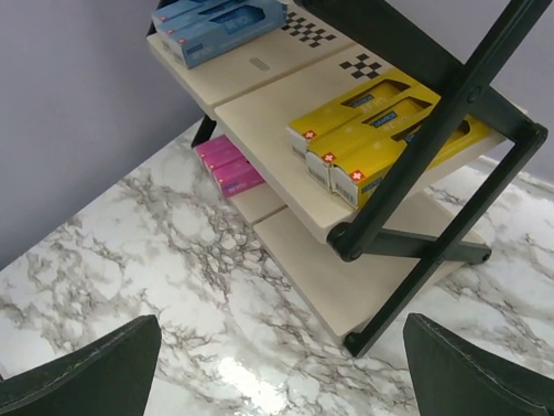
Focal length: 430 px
I need the distance between the fingertips and the askew box at (410, 107). I need it in metres. 0.328 metres
